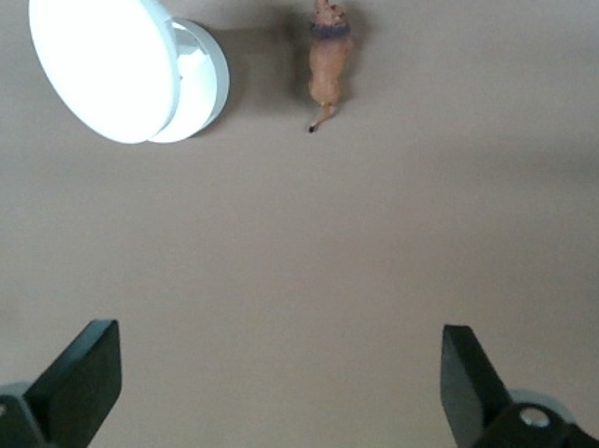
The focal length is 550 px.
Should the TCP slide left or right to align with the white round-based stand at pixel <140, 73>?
Left.
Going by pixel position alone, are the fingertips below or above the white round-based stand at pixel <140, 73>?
Below.
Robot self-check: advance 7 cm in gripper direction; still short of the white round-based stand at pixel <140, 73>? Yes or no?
Yes.
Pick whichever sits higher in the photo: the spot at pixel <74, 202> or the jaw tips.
The spot at pixel <74, 202>.
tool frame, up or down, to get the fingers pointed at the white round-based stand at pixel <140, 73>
Up.
